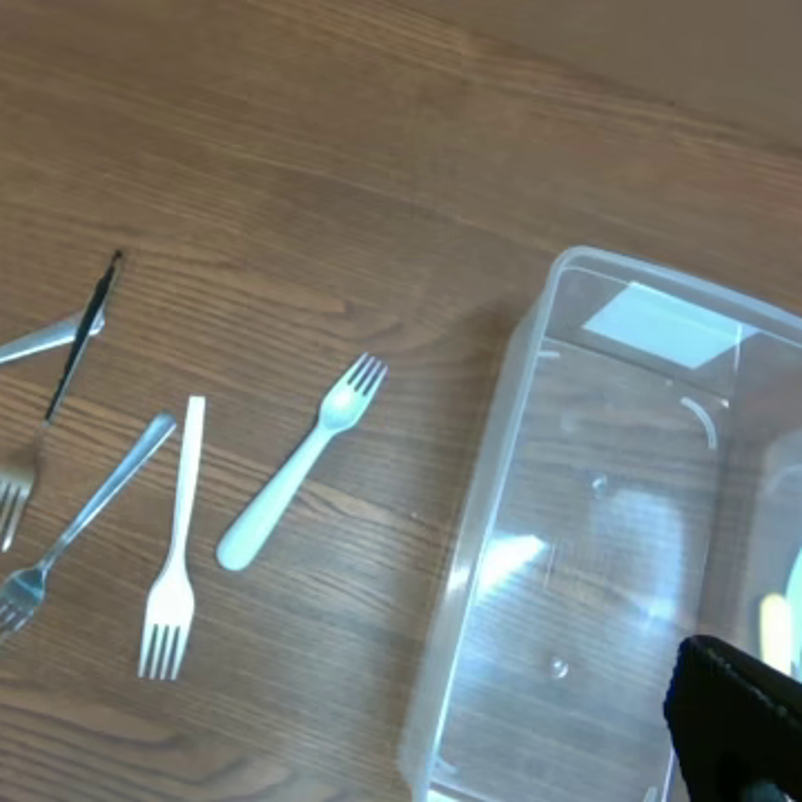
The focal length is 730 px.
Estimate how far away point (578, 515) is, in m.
0.46
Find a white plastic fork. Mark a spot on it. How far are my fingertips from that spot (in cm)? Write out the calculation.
Where the fingertips would meet: pixel (313, 659), depth ≈ 9.5 cm
White plastic fork: pixel (172, 593), depth ≈ 42.5 cm
Forward = object depth − fingertip depth = 42.5 − 9.5 = 33.0 cm
Right of the fingertips ≈ -8.6 cm
Down from the fingertips ≈ 7.8 cm
Straight-line distance = √(forward² + right² + down²) = √(33.0² + (-8.6)² + 7.8²) = 35.0 cm
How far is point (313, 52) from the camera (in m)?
0.54
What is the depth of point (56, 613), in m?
0.42
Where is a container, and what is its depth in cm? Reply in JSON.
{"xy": [658, 509], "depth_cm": 47.0}
